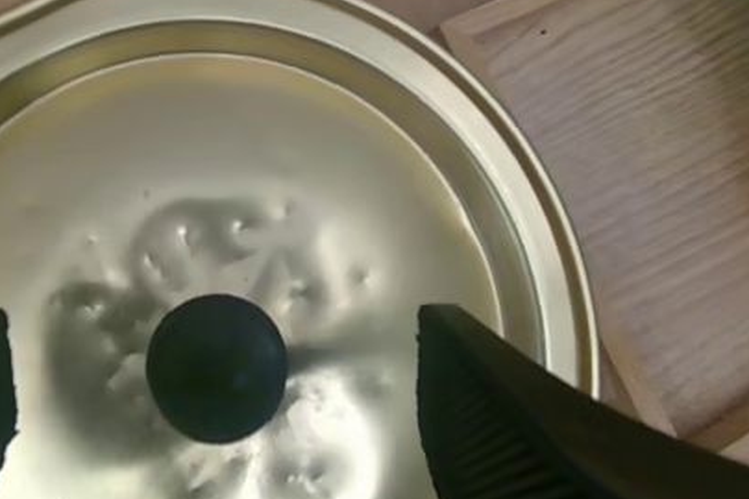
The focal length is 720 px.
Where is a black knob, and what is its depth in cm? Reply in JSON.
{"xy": [217, 365], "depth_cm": 12.3}
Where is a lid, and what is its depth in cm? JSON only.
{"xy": [187, 159], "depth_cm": 15.5}
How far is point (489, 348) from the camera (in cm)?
9.4
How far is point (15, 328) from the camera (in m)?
0.145
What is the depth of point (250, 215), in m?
0.154
